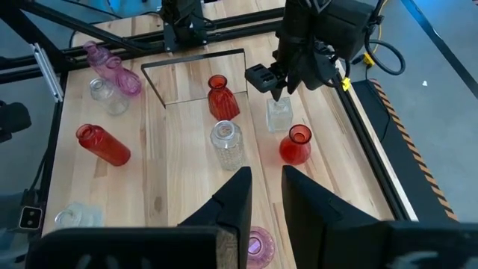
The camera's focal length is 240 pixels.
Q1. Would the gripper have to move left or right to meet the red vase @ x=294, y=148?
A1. Confirmed: right.

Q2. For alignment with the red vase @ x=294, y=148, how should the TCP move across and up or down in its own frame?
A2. Move the gripper 4 in to the right and 6 in down.

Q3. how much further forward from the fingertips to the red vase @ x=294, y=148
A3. Close to 14 in.

